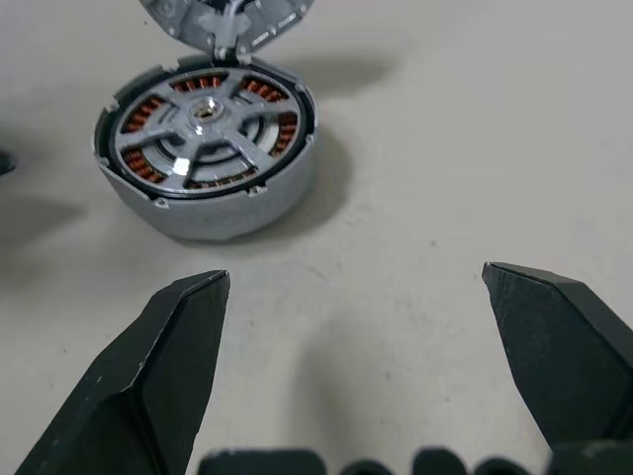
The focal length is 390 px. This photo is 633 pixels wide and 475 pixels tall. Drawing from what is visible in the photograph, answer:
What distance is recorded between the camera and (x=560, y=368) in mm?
71

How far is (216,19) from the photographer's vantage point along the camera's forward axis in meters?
0.180

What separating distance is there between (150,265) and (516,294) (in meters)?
0.131

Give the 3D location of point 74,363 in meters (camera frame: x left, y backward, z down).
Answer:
(0.083, -0.135, 0.044)

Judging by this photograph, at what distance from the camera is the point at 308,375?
5.26 inches

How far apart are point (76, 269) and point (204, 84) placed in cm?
9.8

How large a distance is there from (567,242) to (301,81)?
0.134m

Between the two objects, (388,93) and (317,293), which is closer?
(317,293)

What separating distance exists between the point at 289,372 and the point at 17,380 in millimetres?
93

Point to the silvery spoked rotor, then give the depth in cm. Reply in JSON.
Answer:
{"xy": [203, 124], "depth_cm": 16.7}

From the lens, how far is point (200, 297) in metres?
0.080

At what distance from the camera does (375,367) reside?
0.443 feet

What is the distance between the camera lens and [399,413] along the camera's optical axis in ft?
0.416

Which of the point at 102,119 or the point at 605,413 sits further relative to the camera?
the point at 102,119

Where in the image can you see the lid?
(233,15)

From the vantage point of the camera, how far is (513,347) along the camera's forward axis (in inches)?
3.40

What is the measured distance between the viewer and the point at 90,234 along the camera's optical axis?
165mm

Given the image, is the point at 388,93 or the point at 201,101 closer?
the point at 201,101

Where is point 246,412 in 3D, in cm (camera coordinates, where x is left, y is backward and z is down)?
(2.1, -12.7, 5.7)
